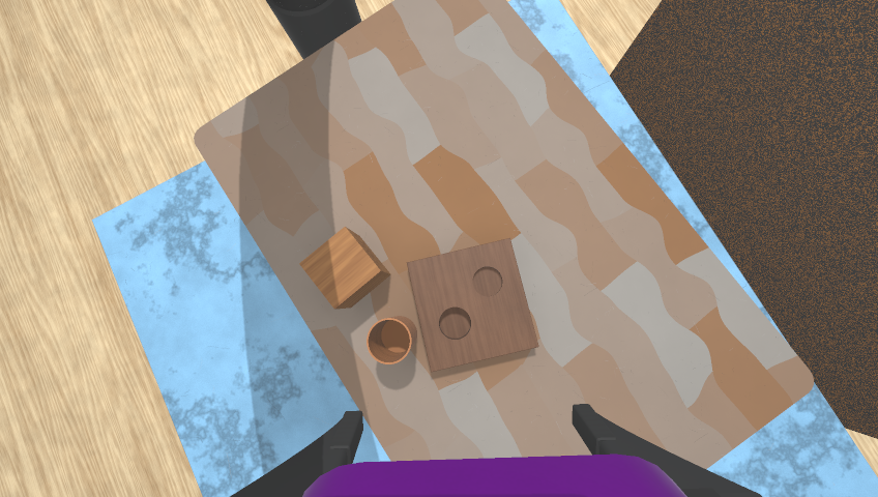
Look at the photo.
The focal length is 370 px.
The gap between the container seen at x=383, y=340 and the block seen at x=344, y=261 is 0.031 meters.
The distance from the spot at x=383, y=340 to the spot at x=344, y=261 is 0.086 meters.
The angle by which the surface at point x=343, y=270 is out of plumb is 90 deg.
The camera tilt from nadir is 8 deg.
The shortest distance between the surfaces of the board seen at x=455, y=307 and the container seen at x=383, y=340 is 0.006 meters.
